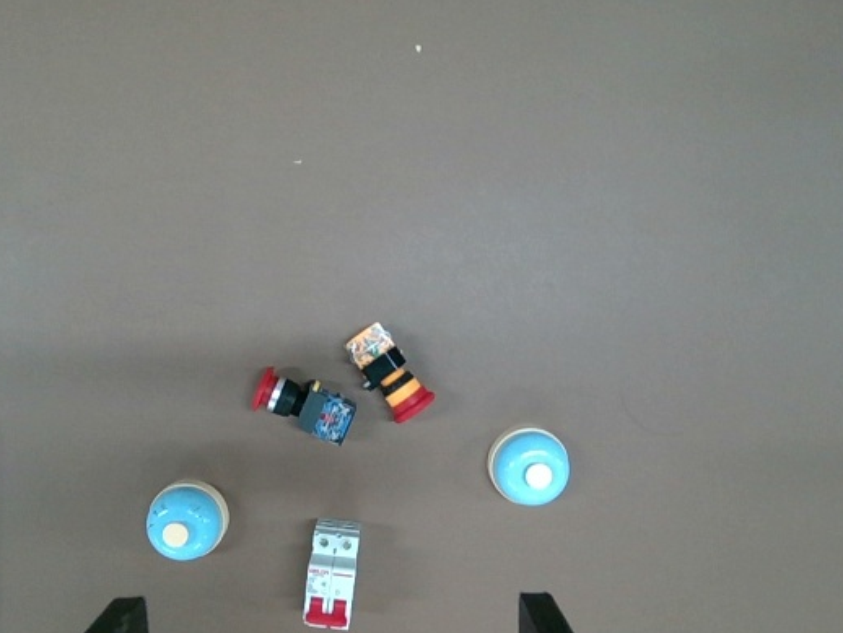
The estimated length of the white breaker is 7.9 centimetres.
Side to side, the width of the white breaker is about 3.6 centimetres.
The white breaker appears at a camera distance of 48.6 centimetres.
